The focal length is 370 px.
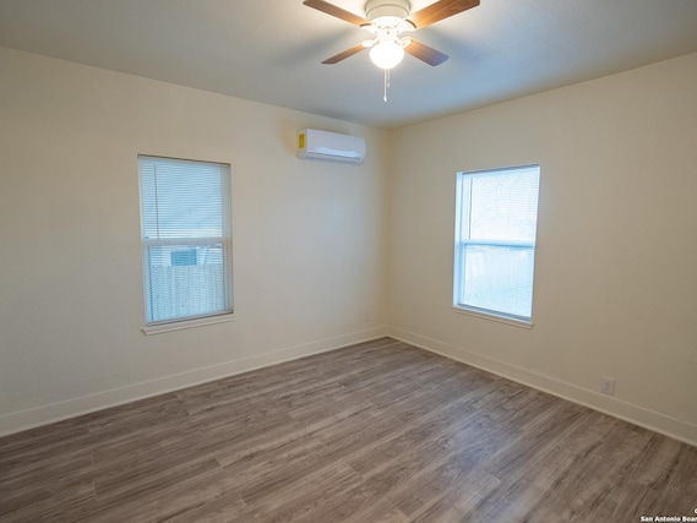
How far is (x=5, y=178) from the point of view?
8.14 ft

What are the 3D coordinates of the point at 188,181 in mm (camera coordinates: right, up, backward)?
(-1384, 687, -3238)

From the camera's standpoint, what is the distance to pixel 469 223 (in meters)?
3.89

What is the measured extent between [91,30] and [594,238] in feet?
12.1

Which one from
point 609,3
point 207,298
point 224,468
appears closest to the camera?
point 609,3

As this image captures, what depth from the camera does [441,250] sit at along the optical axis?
4.08 meters

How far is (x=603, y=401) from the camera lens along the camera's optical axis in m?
2.88

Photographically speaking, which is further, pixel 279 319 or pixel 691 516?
pixel 279 319

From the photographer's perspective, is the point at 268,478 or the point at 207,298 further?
the point at 207,298

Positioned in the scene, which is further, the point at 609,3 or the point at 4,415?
the point at 4,415

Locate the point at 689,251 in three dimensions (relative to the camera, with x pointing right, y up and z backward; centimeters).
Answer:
(226, 6, -244)

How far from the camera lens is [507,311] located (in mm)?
3569

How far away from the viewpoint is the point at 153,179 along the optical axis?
3074 millimetres

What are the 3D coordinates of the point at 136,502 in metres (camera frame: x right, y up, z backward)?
(-1.10, -1.26, -1.96)

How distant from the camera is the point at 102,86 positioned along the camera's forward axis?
2.76 m

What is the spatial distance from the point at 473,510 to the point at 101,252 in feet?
9.82

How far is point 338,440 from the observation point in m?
2.52

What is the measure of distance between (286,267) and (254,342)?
805 millimetres

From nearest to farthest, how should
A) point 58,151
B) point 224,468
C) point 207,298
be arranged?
point 224,468
point 58,151
point 207,298

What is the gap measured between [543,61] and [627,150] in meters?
0.91

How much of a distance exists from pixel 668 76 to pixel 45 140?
4.25m

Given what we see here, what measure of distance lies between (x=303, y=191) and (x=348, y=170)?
2.17 ft

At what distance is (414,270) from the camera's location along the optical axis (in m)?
4.42
